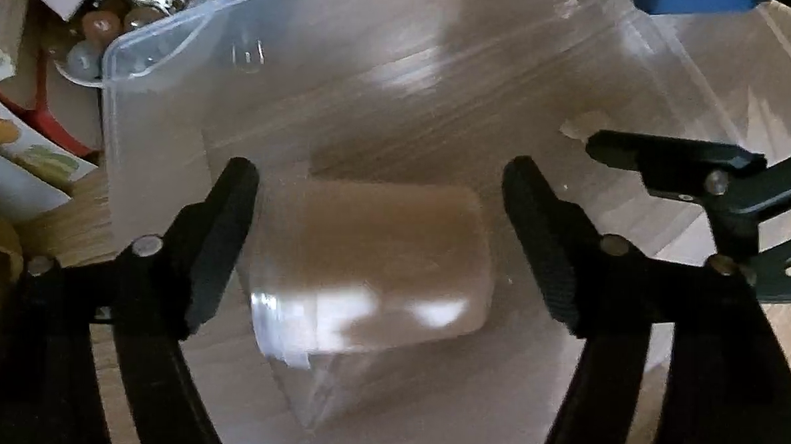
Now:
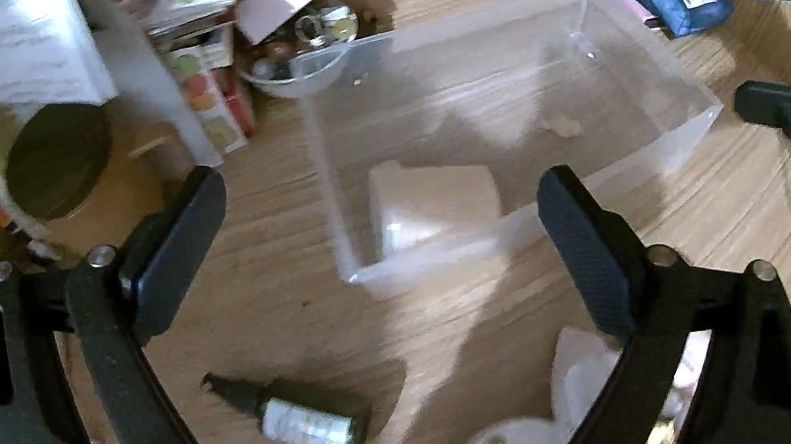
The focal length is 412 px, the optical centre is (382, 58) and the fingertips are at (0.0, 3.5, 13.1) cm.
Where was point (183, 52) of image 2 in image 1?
out of view
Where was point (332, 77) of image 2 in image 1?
[195, 60]
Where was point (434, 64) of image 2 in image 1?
[382, 12]
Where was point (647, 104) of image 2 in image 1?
[709, 79]
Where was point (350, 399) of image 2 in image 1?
out of view
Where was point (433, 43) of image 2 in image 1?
out of view
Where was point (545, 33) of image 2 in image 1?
out of view
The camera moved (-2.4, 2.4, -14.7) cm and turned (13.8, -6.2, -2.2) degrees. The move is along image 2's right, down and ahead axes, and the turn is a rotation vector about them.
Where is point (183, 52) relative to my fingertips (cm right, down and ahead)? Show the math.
Match in image 1: out of view, so can't triangulate
Depth ≈ 24.4 cm
Right of the camera ≈ -12.9 cm
Down from the camera ≈ -0.4 cm
Offset = (right, down, depth) - fingertips = (-12.9, -0.4, 24.4) - (0.0, 3.5, 13.1) = (-12.9, -3.9, 11.3) cm
Between the fingers? no
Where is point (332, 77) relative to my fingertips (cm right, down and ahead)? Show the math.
Match in image 1: (195, 60)
Lens distortion: too large to triangulate
Depth ≈ 30.1 cm
Right of the camera = (x - centre x) * depth / focal length = (332 - 382) * 30.1 / 412 = -3.7 cm
Down from the camera = (y - centre y) * depth / focal length = (77 - 58) * 30.1 / 412 = 1.4 cm
Offset = (right, down, depth) - fingertips = (-3.7, 1.4, 30.1) - (0.0, 3.5, 13.1) = (-3.7, -2.1, 17.0) cm
Between the fingers? no
